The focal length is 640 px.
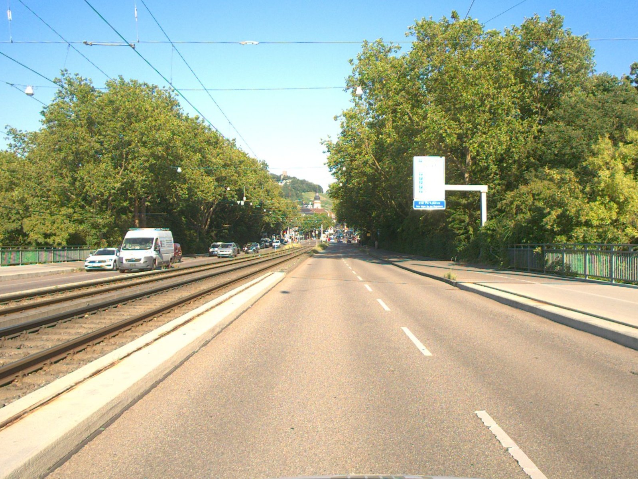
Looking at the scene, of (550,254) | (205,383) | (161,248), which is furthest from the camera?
(161,248)

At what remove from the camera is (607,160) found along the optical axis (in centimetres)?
2869

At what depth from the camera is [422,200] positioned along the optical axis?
3946 centimetres

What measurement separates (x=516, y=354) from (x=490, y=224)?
95.0 feet

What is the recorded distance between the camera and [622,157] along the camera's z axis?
28.9 m

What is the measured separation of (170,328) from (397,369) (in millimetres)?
4252

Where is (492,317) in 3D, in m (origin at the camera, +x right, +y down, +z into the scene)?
(3.70, 1.60, 13.59)

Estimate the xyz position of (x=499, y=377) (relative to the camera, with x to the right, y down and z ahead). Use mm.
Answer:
(2086, 1526, 7386)

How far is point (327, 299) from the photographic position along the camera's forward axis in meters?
17.7

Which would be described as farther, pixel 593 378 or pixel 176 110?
pixel 176 110

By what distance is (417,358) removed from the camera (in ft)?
28.4

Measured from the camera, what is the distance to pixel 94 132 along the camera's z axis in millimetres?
60979

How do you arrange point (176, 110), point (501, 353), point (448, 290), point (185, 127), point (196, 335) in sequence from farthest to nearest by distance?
point (176, 110), point (185, 127), point (448, 290), point (196, 335), point (501, 353)

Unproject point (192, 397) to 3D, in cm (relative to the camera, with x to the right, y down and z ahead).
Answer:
(-129, 155, 668)

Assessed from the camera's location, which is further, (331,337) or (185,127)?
(185,127)

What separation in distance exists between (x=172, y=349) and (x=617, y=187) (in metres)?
21.6

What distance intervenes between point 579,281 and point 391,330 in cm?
1218

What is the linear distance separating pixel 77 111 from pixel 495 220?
126 feet

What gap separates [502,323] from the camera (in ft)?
41.3

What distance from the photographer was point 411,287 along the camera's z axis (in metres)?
22.3

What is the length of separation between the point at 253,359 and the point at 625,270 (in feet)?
50.0

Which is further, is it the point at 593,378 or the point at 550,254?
the point at 550,254

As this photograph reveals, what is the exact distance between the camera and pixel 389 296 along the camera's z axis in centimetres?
1885
